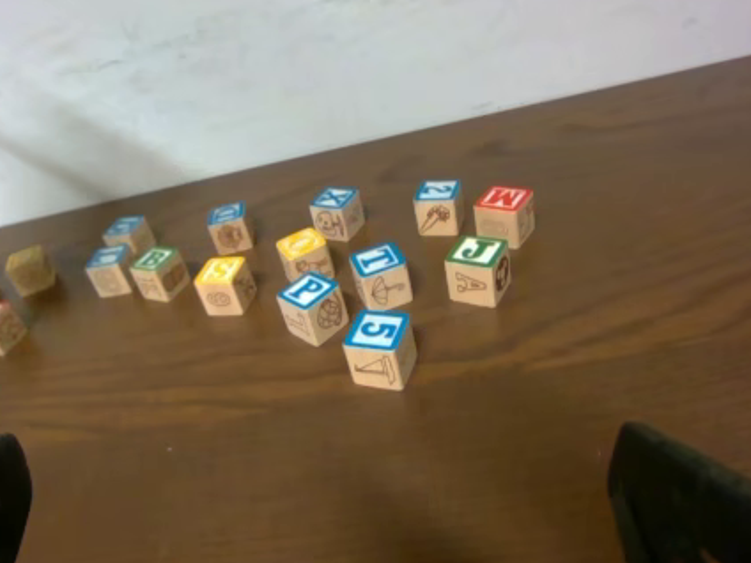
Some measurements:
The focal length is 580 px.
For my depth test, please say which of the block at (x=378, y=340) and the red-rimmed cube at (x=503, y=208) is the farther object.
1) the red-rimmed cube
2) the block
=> 1)
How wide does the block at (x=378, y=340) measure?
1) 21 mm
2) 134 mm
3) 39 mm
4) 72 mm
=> 3)
